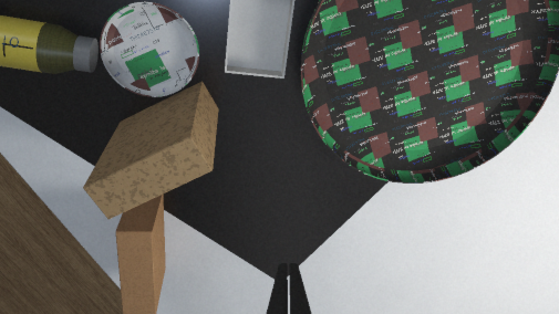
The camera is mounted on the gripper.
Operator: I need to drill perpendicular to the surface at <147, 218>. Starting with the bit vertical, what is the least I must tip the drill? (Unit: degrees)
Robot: 90
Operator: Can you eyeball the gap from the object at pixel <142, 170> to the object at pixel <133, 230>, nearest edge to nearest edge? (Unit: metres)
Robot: 0.051
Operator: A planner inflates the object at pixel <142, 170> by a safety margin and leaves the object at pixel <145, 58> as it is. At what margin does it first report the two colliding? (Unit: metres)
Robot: 0.005
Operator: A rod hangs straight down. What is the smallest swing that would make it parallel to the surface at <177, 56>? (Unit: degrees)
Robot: 90
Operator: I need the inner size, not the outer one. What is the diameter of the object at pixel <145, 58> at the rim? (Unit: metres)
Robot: 0.084
